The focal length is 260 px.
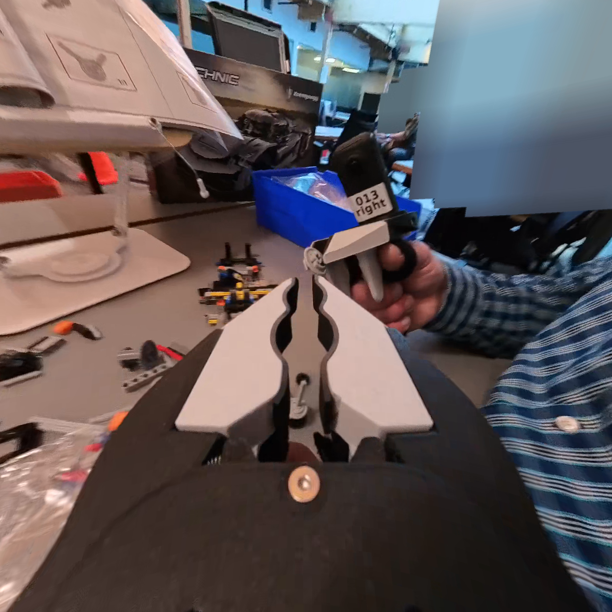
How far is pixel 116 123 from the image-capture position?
0.26m

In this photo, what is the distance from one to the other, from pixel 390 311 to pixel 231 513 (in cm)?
21.1

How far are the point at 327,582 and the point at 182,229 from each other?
53.3 centimetres

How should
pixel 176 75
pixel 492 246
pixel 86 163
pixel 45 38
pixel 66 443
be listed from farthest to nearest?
1. pixel 492 246
2. pixel 86 163
3. pixel 176 75
4. pixel 45 38
5. pixel 66 443

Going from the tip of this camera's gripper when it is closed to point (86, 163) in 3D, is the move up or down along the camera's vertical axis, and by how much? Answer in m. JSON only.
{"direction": "up", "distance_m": 0.836}

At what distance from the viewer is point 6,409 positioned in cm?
20.0

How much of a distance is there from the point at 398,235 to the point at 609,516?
197mm

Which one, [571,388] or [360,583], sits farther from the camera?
[571,388]

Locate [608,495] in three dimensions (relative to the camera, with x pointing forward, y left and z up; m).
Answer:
(0.140, -0.166, -0.104)

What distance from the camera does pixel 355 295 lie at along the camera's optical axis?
23.0cm

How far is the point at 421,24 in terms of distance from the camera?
4800 mm

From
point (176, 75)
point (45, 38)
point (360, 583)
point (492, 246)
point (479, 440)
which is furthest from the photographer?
point (492, 246)

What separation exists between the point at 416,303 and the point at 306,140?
0.58 meters

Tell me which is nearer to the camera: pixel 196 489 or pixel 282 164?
pixel 196 489

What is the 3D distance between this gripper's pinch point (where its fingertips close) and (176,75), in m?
0.38

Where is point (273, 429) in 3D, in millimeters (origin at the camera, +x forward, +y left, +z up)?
(75, 10, -36)

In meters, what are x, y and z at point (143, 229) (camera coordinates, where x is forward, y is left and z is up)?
(0.456, 0.288, 0.135)

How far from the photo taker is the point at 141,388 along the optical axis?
9.12 inches

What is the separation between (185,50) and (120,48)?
0.671 ft

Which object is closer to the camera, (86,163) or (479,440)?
(479,440)

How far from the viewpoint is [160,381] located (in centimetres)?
7.5

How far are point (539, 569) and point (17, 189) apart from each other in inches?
100.37

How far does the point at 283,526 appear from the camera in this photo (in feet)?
0.14

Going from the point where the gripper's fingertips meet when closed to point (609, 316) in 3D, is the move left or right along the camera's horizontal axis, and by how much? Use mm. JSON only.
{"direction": "right", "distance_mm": 250}

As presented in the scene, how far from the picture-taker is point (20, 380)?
0.705 ft

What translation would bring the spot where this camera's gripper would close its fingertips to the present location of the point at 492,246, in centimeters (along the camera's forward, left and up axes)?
(162.4, -129.0, 39.6)

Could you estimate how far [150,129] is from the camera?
0.29 meters
